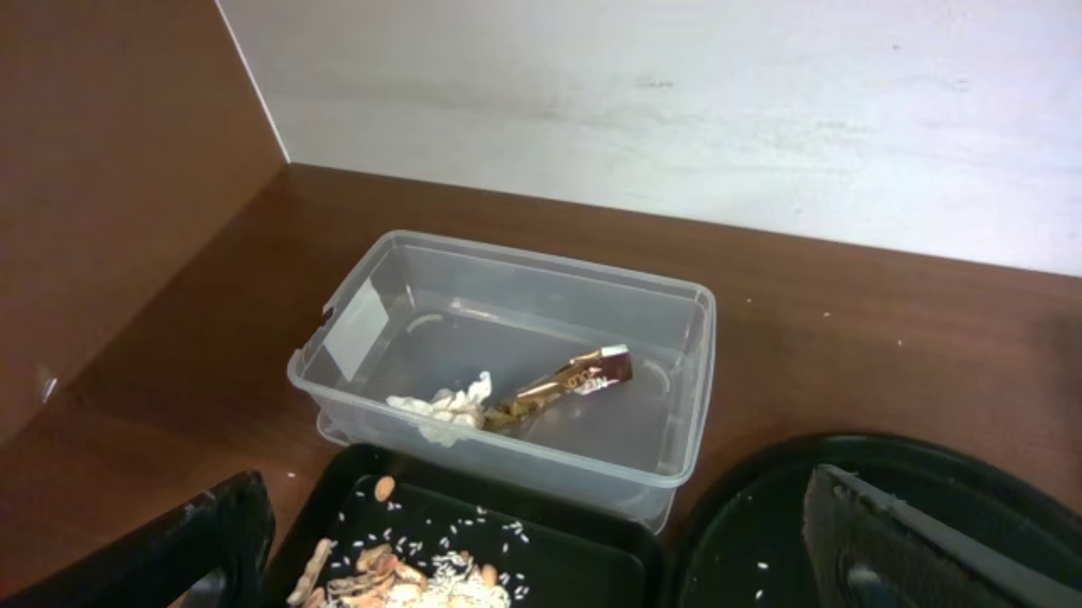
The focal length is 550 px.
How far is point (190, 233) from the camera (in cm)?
67.0
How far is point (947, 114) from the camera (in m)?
0.515
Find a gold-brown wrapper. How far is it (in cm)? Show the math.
Position in the image: (595, 370)
Edges: (486, 413), (630, 357)
Span in the image = sqrt((630 - 486)**2 + (413 - 357)**2) = 155 px
True span ~ 13.9 cm
Depth = focal length * true span / span in the image = 550 * 13.9 / 155 = 49.3 cm
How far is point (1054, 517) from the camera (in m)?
0.411
